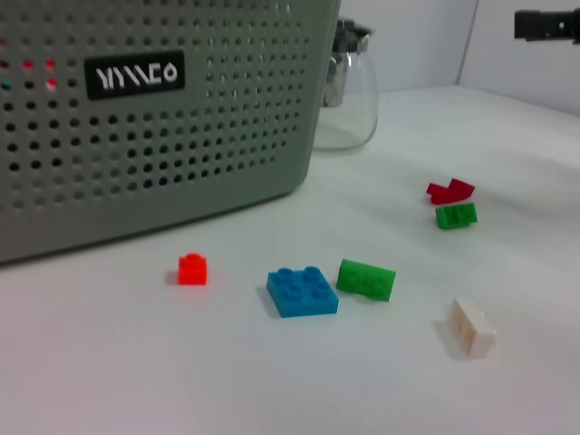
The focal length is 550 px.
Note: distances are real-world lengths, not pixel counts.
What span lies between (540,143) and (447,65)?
316 mm

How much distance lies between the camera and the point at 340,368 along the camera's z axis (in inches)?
10.34

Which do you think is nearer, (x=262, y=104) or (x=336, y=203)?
(x=262, y=104)

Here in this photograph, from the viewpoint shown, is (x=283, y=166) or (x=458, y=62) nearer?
(x=283, y=166)

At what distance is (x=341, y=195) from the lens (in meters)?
0.46

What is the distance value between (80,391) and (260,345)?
84 millimetres

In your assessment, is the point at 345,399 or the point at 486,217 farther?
the point at 486,217

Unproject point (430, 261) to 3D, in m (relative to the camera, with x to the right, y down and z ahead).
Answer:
(0.098, 0.027, 0.371)

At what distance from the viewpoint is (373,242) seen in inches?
15.24

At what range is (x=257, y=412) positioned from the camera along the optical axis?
0.23m

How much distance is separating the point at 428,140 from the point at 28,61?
481 mm

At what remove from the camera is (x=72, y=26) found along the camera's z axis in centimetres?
26.8

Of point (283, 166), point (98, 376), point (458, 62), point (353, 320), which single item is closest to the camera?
point (98, 376)

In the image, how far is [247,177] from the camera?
0.39 metres

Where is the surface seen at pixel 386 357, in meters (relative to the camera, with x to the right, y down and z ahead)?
(0.050, 0.068, 0.274)

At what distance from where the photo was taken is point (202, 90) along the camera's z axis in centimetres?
33.1

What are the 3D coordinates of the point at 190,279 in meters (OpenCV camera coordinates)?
(-0.052, 0.033, 0.309)

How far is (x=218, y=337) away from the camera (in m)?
0.27

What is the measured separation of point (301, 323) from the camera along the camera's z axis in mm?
291

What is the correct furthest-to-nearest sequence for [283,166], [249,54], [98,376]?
[283,166]
[249,54]
[98,376]

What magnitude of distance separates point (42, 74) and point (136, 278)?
0.382ft

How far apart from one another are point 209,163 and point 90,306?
12.0 centimetres

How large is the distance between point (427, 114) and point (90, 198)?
563 millimetres
